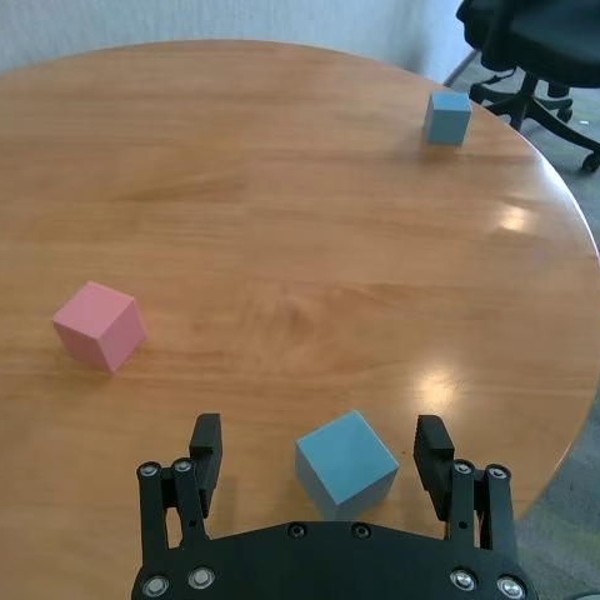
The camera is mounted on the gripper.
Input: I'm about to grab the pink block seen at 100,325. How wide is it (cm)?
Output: ~4.2 cm.
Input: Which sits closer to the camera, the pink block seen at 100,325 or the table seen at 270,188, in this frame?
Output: The pink block.
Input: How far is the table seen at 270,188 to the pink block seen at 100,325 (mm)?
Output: ~180 mm.
